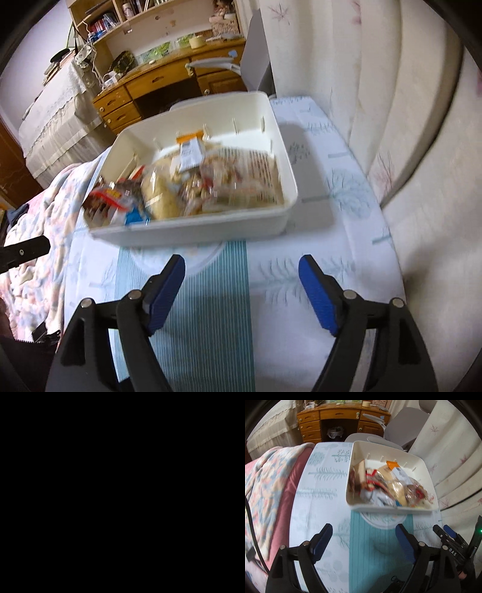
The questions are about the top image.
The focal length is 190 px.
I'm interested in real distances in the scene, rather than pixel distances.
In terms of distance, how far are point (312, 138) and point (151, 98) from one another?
4.760 ft

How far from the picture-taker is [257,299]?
0.677 feet

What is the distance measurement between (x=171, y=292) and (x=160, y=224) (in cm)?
10.6

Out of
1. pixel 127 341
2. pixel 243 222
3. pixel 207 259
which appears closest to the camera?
pixel 127 341

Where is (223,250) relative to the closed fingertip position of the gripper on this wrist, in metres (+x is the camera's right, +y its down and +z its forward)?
(-0.026, 0.022, 0.116)

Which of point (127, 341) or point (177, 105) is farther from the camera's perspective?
point (177, 105)

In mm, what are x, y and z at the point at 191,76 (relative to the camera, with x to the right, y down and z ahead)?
(-316, -811, 904)

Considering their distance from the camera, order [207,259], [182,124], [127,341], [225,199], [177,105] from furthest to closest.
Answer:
[177,105] > [182,124] > [207,259] > [225,199] > [127,341]

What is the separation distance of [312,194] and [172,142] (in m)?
0.302

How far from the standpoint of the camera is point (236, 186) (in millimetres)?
220

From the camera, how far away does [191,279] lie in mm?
231

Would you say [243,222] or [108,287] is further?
[108,287]

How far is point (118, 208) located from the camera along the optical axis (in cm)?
18.9

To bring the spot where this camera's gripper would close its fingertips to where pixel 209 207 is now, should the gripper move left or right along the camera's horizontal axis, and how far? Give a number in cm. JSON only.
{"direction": "left", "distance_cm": 3.9}

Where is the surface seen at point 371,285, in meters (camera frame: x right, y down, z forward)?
(0.170, 0.103, 0.183)

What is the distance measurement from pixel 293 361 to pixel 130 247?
0.300 metres

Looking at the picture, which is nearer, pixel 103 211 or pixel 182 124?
pixel 103 211

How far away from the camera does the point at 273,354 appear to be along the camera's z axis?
0.167m

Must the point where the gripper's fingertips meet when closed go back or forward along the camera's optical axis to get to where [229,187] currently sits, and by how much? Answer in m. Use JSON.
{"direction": "forward", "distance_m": 0.087}

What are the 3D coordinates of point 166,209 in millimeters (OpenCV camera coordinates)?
(-89, 2, 205)

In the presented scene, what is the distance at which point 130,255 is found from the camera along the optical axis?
26.3 cm

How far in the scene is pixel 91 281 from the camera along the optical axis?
0.811 ft

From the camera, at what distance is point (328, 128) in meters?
0.332

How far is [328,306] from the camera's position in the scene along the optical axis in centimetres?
7.0

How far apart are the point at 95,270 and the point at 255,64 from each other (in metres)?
0.766

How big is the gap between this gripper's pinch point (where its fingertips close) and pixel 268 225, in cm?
7.4

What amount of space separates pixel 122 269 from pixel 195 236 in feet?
0.544
